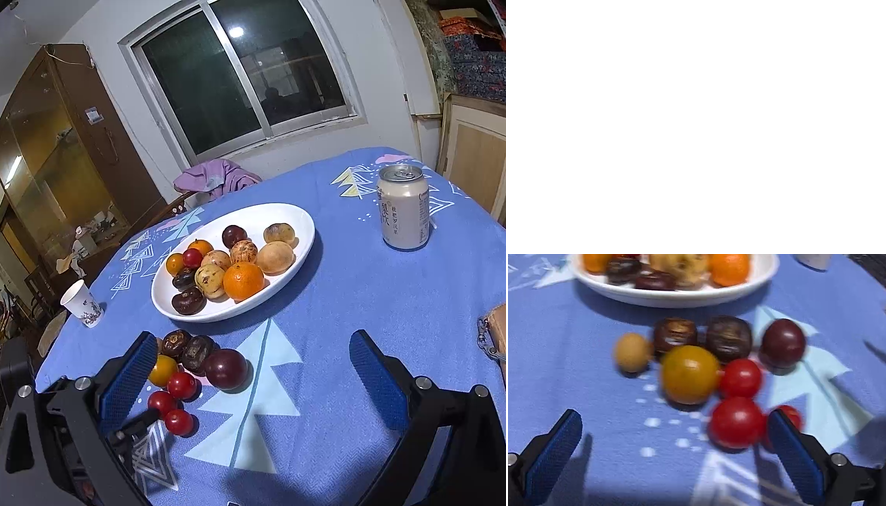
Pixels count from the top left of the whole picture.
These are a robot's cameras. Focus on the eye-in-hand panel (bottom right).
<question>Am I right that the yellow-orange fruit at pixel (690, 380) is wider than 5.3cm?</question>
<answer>no</answer>
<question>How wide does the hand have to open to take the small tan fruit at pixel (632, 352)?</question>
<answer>approximately 2.7cm</answer>
